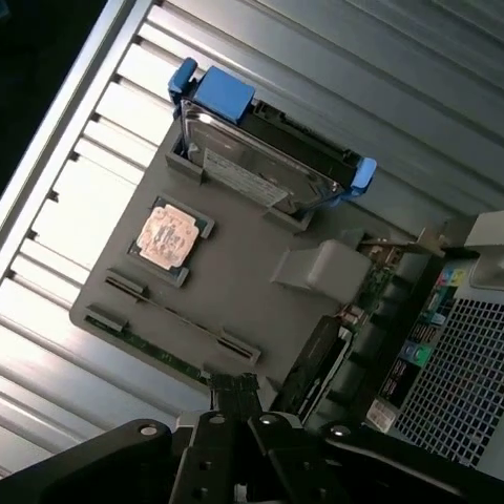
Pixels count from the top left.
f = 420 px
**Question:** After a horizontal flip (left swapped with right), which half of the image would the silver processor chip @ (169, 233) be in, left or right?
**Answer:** right

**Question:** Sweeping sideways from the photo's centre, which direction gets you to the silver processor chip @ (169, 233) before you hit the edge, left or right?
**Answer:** left

